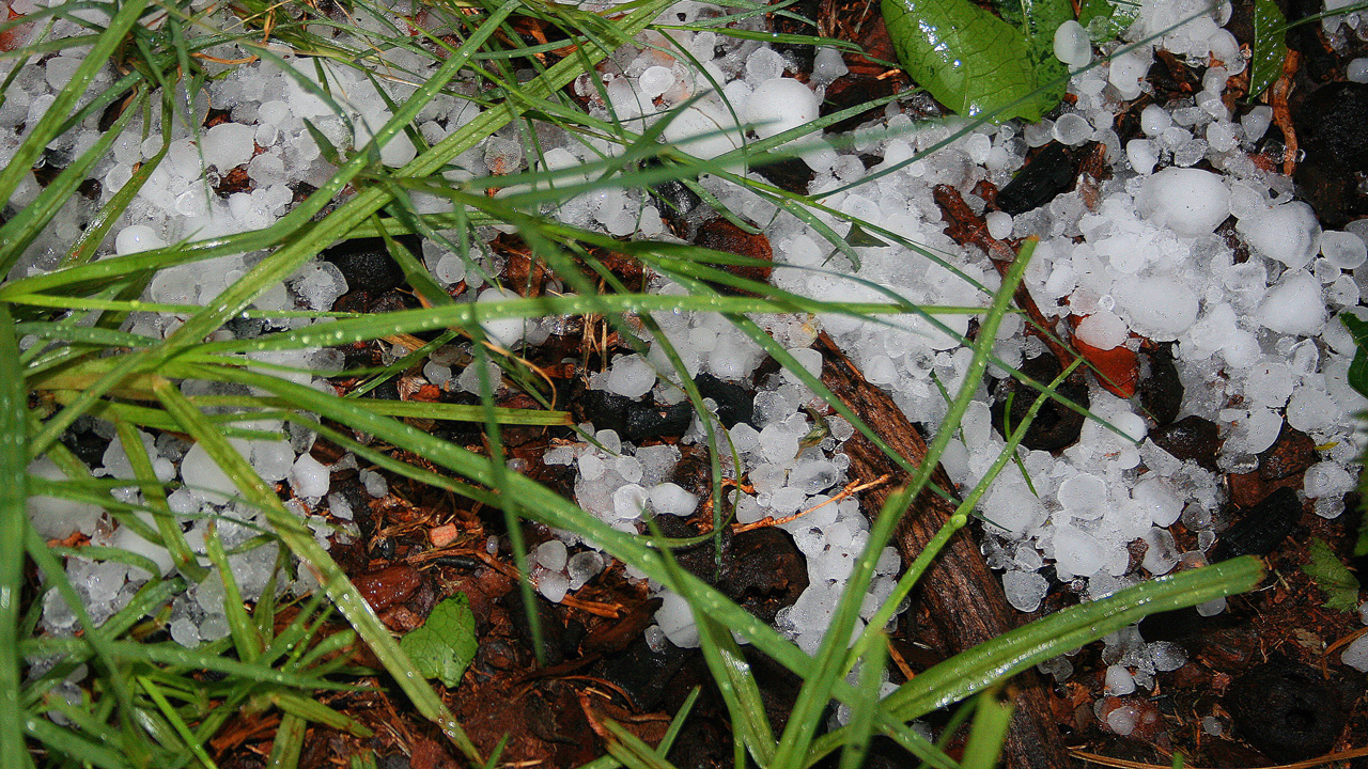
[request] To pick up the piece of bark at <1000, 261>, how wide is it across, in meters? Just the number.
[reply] 0.007
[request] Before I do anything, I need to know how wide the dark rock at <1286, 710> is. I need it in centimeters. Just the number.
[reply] 2.3
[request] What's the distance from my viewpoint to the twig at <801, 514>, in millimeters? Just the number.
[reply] 183
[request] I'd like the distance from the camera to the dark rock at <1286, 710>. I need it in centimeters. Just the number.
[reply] 18.2
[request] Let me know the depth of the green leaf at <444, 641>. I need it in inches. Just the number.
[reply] 6.8
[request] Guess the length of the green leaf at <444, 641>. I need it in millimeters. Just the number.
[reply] 16
